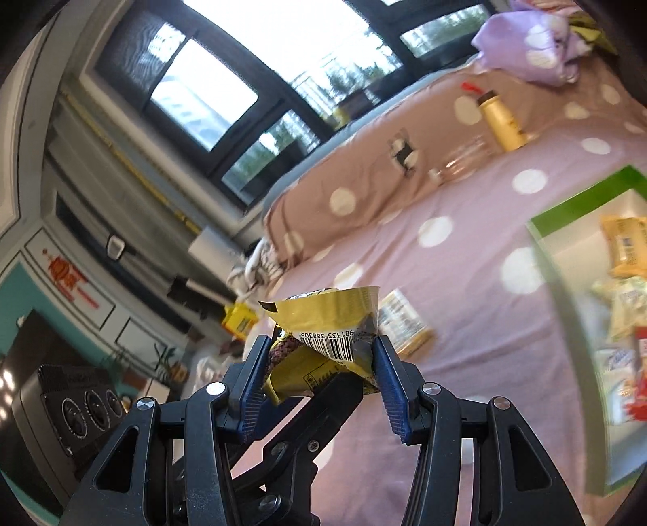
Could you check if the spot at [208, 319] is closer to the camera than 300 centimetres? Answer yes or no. Yes
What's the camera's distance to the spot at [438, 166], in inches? The spot at [438, 166] sits about 19.0 inches away.
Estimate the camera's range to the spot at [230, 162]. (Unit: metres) Approximately 1.210 metres.
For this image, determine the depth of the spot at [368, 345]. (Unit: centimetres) Close to 10.4 centimetres.
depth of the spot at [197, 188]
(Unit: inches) It's roughly 47.3 inches from the lens.
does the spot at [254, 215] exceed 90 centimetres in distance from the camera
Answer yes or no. Yes
